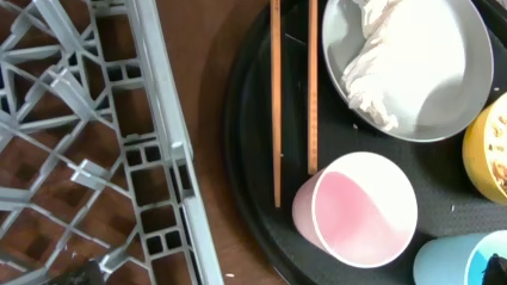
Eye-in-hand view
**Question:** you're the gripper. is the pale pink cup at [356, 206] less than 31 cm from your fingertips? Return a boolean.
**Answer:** True

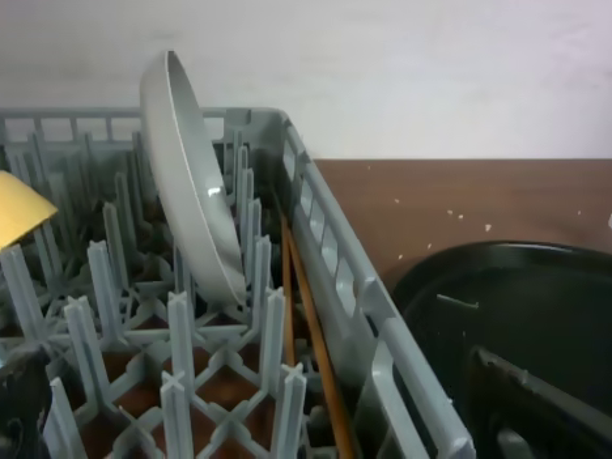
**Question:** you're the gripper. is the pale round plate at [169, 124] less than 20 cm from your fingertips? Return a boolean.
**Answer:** True

